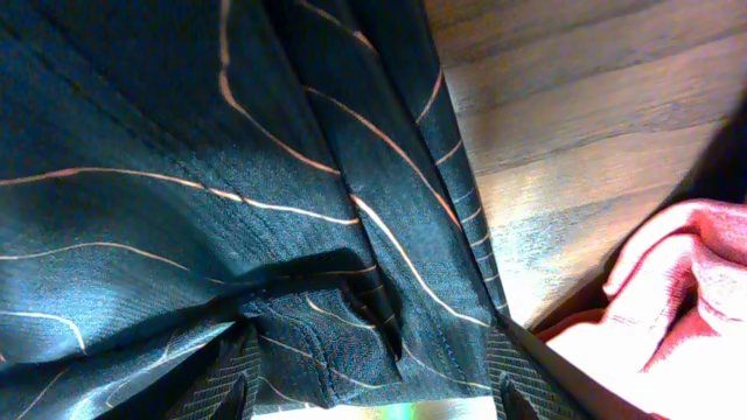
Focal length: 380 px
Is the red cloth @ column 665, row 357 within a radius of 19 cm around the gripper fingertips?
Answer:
Yes
